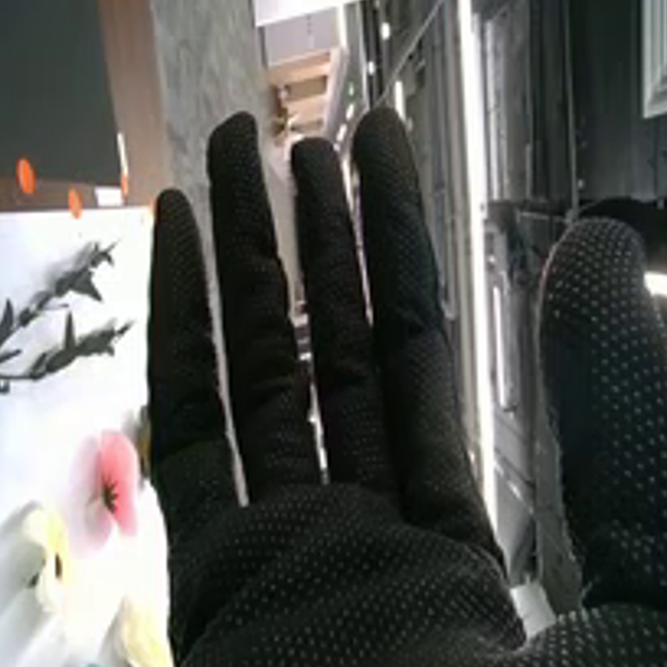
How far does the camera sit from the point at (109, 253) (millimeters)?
Approximately 324mm.

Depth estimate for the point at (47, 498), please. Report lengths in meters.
Approximately 0.243m.

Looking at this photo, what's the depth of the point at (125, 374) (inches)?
Approximately 13.3in.

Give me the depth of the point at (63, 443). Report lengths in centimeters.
Approximately 26.1cm.

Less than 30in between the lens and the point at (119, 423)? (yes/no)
Yes.

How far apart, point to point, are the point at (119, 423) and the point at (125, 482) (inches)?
Approximately 1.4in.

